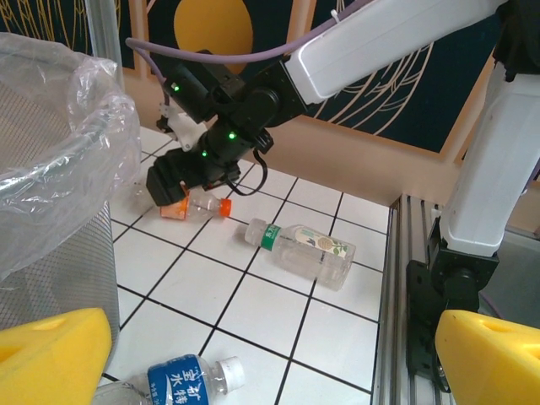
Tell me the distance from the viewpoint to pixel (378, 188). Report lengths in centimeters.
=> Looks like 75 cm.
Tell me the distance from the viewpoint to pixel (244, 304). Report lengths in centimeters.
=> Looks like 45 cm.
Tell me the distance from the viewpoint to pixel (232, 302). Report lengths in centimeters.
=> Looks like 45 cm.
